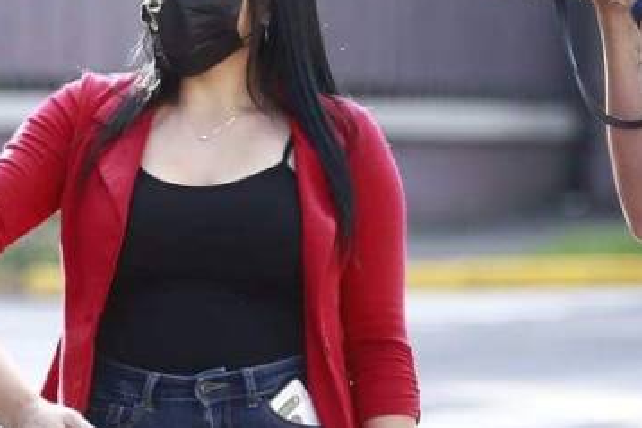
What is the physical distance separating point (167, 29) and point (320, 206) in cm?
39

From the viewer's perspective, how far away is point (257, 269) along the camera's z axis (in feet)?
27.7

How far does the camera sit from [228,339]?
8444 mm

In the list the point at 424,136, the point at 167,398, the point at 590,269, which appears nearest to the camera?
the point at 167,398

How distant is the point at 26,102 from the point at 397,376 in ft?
120

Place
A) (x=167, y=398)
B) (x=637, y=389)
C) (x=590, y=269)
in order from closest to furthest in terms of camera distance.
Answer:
(x=167, y=398)
(x=637, y=389)
(x=590, y=269)

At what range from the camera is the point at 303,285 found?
334 inches

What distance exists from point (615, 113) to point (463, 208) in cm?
3961

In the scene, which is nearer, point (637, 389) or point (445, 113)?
point (637, 389)

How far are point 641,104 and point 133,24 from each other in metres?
36.5

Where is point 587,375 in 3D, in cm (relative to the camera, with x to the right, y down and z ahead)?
(133, 81, 2796)

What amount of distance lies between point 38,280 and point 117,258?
1124 inches

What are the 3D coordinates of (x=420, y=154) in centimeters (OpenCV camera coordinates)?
(85, -51, 4779)

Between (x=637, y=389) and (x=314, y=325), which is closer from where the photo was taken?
(x=314, y=325)

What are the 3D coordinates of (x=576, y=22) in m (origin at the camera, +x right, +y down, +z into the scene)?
(2.26, -1.70, 49.50)

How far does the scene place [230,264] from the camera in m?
8.45

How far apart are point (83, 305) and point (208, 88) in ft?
1.49

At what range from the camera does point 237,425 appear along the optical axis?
27.6 ft

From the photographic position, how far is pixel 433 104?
4773 cm

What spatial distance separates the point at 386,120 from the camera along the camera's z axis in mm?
46760

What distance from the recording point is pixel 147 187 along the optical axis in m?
8.55

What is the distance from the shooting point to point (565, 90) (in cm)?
5109

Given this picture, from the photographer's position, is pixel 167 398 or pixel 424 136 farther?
pixel 424 136
